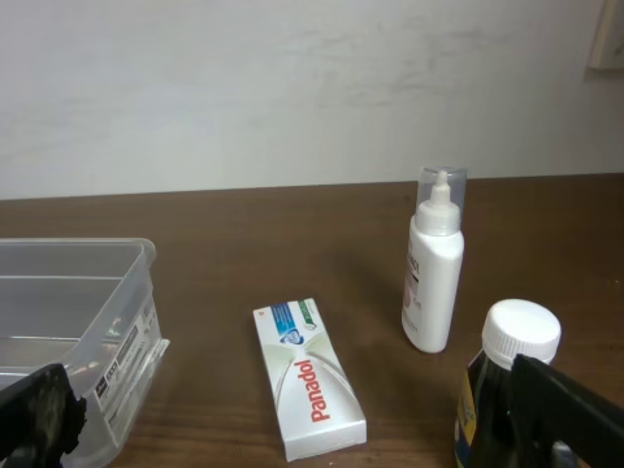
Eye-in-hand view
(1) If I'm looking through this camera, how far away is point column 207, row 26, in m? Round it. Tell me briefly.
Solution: The depth is 0.53 m.
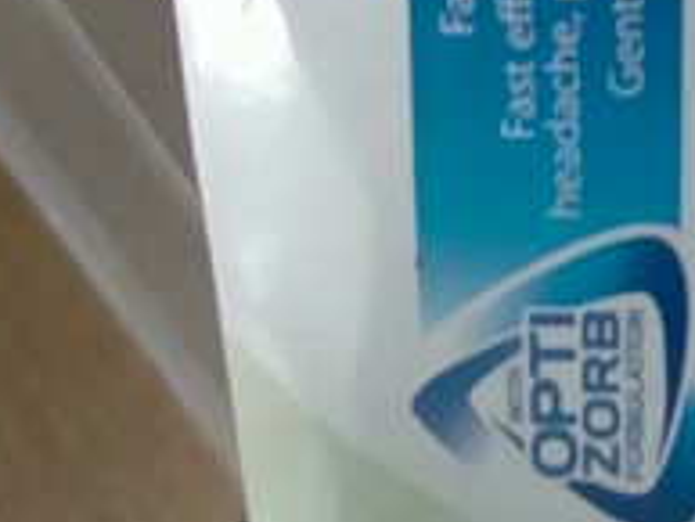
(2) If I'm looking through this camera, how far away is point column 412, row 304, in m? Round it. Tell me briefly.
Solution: The depth is 0.07 m.
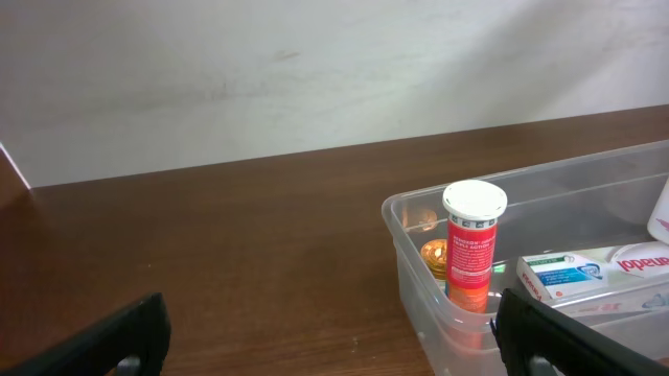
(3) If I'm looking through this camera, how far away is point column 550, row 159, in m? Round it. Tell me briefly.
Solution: The depth is 0.51 m.
